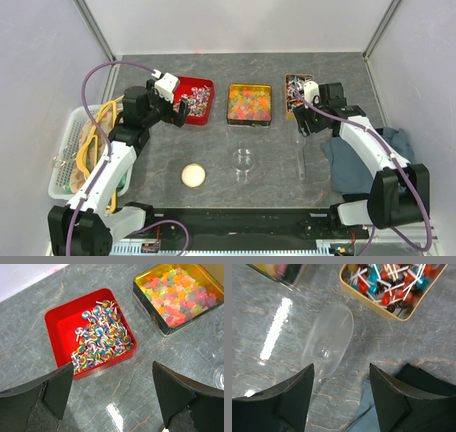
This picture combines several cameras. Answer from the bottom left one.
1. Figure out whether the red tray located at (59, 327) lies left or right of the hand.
Left, that's it.
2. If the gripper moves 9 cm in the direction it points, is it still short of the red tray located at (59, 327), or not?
yes
